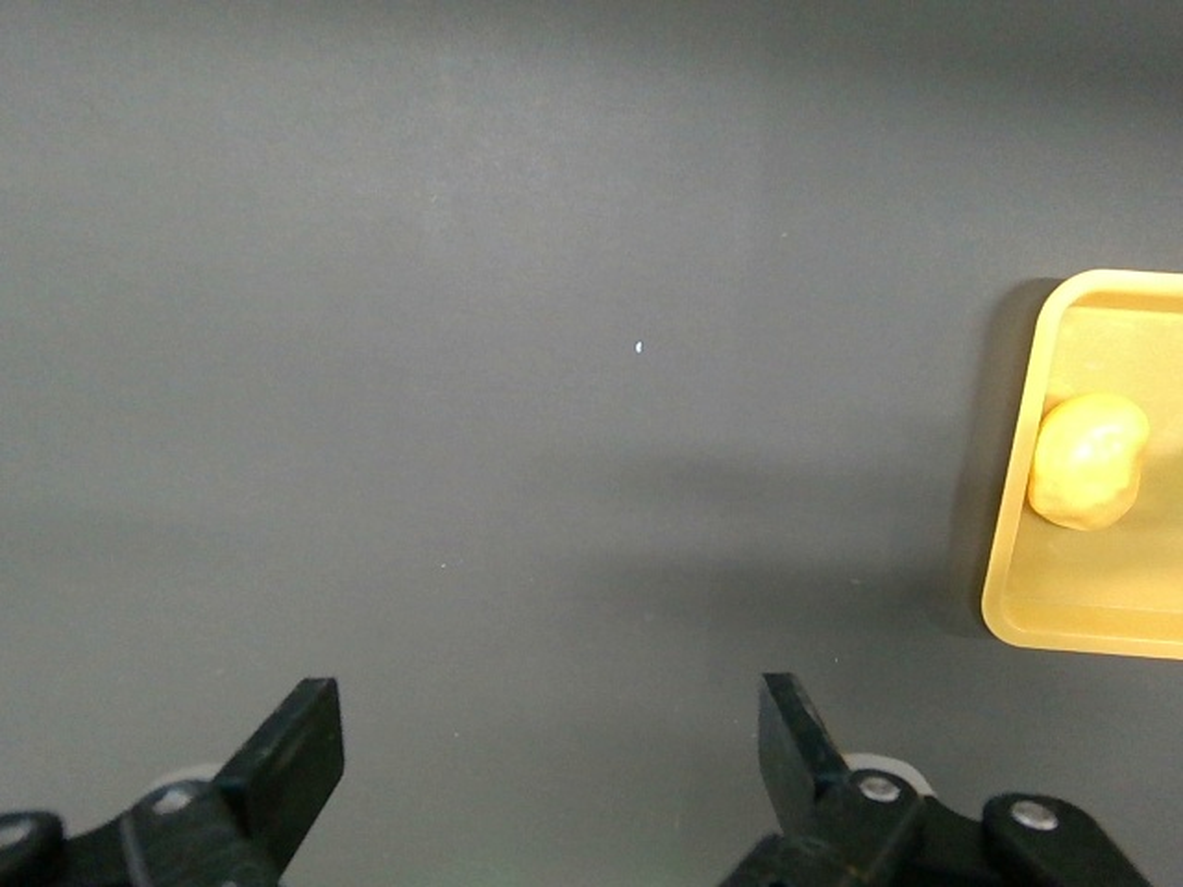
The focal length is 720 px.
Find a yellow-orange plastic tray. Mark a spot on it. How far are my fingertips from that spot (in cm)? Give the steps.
Where the fingertips would meet: at (552, 722), depth ≈ 16.4 cm
Yellow-orange plastic tray: at (1065, 590), depth ≈ 52.6 cm
Forward = object depth − fingertip depth = 52.6 − 16.4 = 36.2 cm
Right of the fingertips ≈ 35.7 cm
Down from the fingertips ≈ 4.1 cm
Straight-line distance = √(forward² + right² + down²) = √(36.2² + 35.7² + 4.1²) = 51.0 cm
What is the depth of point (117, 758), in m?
0.597
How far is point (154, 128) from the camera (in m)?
0.483
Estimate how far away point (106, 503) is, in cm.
54.6
